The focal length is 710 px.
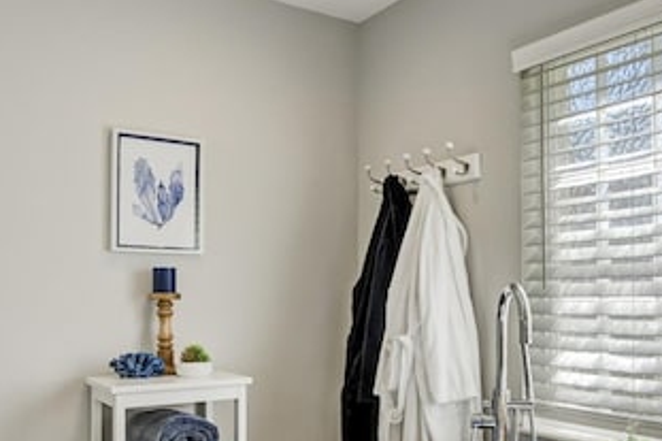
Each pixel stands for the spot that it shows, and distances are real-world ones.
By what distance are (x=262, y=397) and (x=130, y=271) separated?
2.49 ft

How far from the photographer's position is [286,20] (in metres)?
3.32

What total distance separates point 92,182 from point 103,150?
5.0 inches

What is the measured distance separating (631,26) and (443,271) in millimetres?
1009

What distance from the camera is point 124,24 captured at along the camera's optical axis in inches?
117

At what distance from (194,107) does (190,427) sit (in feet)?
4.25

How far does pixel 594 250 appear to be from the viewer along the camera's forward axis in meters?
2.15

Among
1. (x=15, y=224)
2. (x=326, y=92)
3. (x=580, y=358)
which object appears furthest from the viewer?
(x=326, y=92)

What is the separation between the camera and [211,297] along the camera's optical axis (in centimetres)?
301

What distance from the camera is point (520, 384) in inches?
93.6

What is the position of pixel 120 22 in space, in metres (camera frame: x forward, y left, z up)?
(2.97, 0.78, 0.74)

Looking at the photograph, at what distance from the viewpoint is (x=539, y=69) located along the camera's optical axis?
242 cm

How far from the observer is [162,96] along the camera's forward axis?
9.88 ft

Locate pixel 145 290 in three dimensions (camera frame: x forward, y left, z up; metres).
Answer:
(2.90, 0.71, -0.28)

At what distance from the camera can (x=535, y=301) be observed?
2357 mm

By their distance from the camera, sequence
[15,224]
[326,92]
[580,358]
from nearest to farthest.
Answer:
[580,358] < [15,224] < [326,92]

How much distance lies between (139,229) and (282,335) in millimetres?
744

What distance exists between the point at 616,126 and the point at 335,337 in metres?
1.66

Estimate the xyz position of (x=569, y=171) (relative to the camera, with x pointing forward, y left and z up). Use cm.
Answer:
(228, -79, 16)

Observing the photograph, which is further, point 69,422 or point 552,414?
point 69,422

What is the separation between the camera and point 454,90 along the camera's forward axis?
283 centimetres

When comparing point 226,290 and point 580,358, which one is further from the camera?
point 226,290

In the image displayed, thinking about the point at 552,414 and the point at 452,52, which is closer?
the point at 552,414
